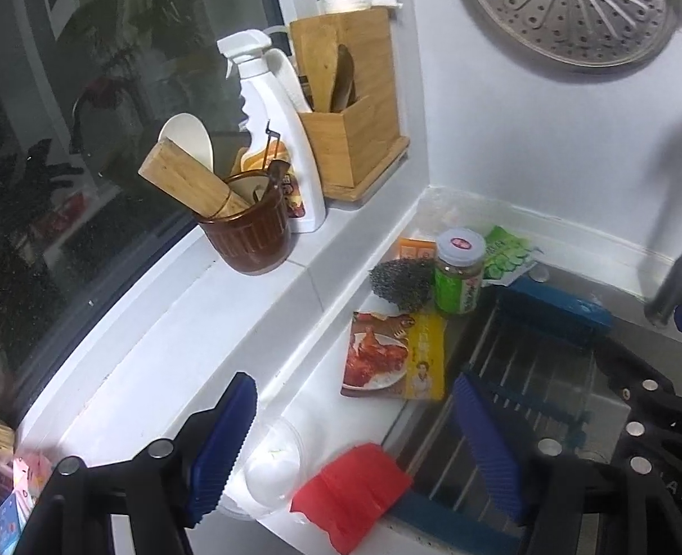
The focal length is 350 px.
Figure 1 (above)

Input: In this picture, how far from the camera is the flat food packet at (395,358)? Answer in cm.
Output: 41.9 cm
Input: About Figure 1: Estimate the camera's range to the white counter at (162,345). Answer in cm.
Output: 34.9 cm
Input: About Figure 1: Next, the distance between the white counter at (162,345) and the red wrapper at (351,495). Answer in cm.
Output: 25.8 cm
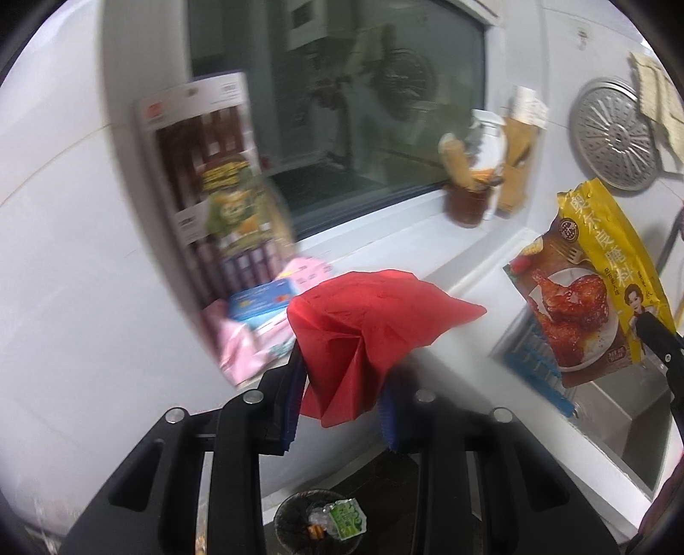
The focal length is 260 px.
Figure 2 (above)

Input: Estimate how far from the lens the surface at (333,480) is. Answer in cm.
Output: 85.8 cm
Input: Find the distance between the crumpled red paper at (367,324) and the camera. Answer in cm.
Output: 10.2 cm
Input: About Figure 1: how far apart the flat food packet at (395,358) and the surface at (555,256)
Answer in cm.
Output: 32.3 cm
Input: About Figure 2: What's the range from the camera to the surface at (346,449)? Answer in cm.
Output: 73.9 cm
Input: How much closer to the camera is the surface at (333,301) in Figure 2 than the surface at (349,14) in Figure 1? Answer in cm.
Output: 18.7 cm
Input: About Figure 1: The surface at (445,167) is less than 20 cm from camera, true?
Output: no
